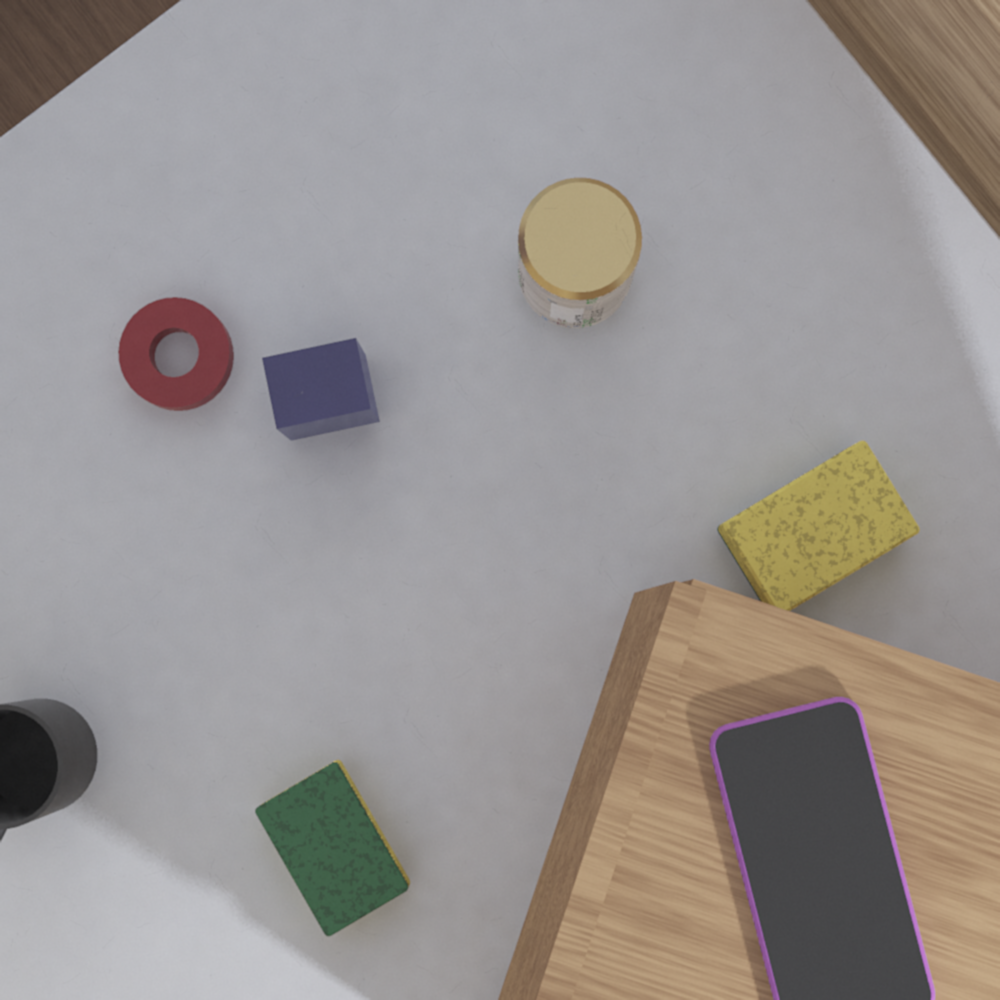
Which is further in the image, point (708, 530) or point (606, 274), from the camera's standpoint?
point (708, 530)

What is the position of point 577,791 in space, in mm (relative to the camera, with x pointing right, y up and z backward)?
(45, -170, -1058)

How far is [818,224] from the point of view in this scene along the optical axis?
1185 mm

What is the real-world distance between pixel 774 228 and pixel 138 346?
42.0 cm

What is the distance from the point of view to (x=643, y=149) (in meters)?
1.190

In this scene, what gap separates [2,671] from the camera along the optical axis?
46.12 inches

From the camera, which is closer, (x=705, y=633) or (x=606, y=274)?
(x=705, y=633)

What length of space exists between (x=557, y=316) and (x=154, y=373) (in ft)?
0.857

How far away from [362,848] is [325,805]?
3.5 cm

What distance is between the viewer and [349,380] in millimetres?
1110

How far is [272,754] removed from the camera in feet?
3.824

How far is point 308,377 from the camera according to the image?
43.71 inches

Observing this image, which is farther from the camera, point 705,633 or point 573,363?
point 573,363

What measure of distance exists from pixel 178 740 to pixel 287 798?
86mm

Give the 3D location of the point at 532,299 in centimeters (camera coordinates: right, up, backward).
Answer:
(2.1, 12.7, -114.5)

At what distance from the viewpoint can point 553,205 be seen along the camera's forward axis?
42.37 inches

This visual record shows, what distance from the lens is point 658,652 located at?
0.851 metres

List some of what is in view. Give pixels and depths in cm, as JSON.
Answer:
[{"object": "block", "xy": [320, 389], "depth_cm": 111.0}, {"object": "sponge", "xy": [818, 528], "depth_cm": 113.0}]
